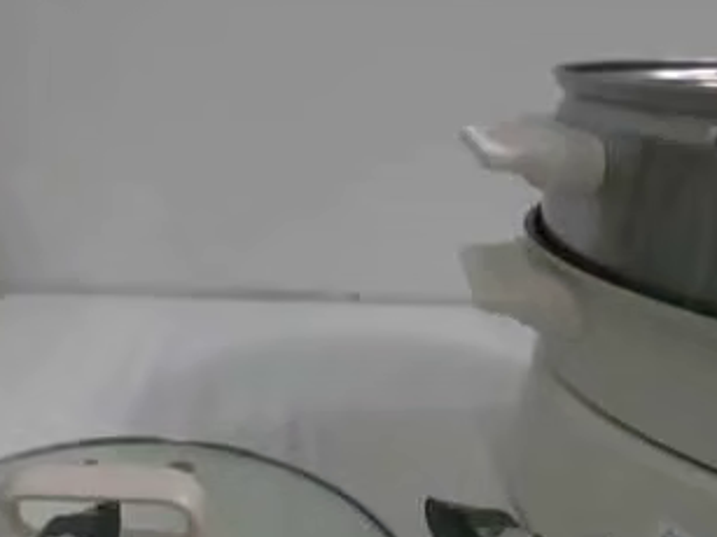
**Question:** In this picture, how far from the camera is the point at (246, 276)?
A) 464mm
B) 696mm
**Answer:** B) 696mm

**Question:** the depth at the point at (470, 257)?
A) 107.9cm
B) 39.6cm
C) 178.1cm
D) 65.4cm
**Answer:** B) 39.6cm

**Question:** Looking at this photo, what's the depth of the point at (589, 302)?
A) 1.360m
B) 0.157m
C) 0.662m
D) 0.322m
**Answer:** D) 0.322m

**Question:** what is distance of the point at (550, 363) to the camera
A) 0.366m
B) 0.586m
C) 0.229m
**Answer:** A) 0.366m

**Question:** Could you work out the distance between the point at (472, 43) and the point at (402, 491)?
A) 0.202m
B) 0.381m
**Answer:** B) 0.381m

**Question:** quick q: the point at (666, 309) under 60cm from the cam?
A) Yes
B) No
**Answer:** A) Yes

